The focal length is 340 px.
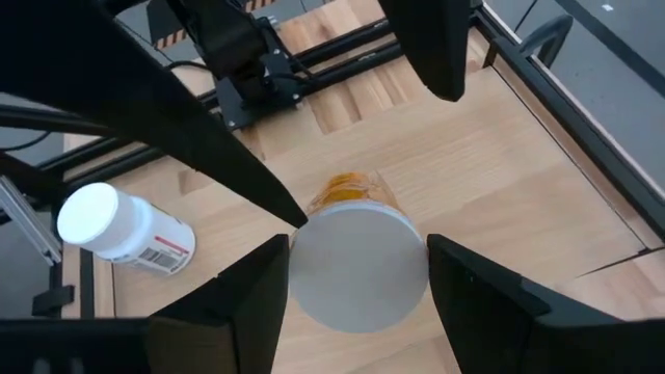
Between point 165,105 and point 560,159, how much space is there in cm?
30.7

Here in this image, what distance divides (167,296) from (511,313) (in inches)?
11.42

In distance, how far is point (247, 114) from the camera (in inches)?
20.25

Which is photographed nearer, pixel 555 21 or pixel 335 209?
pixel 335 209

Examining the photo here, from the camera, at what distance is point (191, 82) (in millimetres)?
591

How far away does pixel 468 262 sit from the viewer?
0.271 feet

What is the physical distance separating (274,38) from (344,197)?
50.2 cm

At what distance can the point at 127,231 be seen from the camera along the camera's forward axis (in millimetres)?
228

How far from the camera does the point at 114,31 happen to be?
0.174 ft

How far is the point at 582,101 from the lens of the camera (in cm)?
132.1

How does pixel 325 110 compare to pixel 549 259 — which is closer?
pixel 549 259

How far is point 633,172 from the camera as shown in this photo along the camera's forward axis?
0.394m

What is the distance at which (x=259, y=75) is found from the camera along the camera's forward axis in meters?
0.491

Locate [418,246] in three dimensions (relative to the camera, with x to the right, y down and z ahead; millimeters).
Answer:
(29, 18, 109)

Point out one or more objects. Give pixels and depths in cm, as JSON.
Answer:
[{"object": "white cap", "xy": [357, 267], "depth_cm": 11.1}]

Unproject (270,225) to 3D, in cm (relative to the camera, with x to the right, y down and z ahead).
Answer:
(-5.2, 3.2, 29.7)

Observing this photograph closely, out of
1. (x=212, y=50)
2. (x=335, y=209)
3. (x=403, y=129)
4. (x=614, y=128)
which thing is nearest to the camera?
(x=335, y=209)

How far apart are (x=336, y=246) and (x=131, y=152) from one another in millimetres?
535
